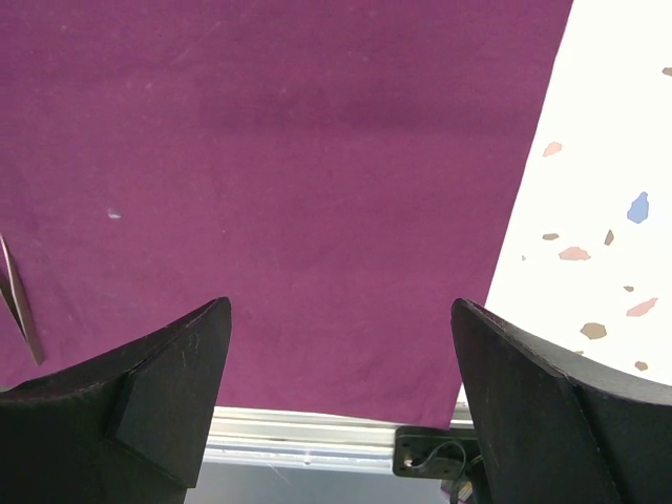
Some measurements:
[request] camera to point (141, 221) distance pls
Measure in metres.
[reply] Approximately 0.270 metres
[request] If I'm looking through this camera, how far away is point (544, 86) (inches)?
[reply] Approximately 8.2 inches
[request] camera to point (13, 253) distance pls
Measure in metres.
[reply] Approximately 0.292 metres
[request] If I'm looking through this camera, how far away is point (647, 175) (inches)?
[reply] Approximately 9.2 inches
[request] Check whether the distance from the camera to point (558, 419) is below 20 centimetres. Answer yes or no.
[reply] Yes
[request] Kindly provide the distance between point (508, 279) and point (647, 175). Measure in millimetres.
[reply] Approximately 99 millimetres
